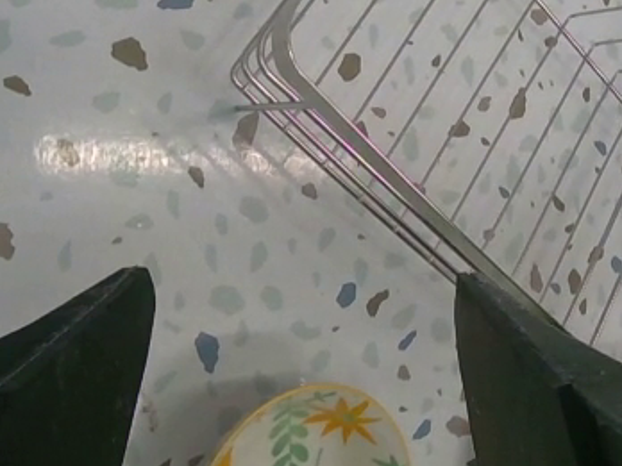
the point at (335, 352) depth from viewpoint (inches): 16.3
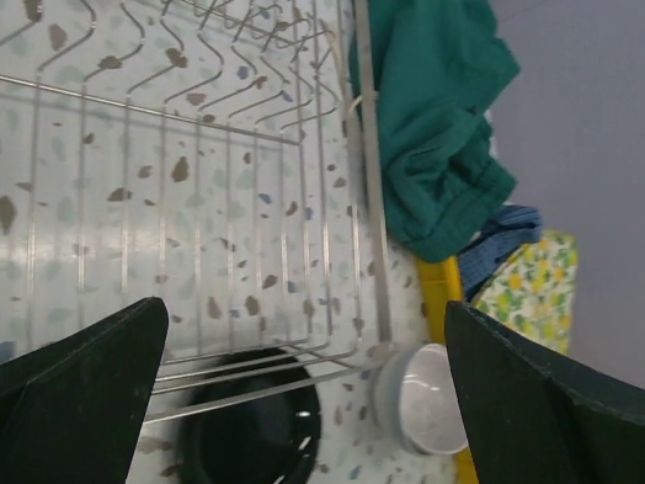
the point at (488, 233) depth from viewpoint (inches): 23.7
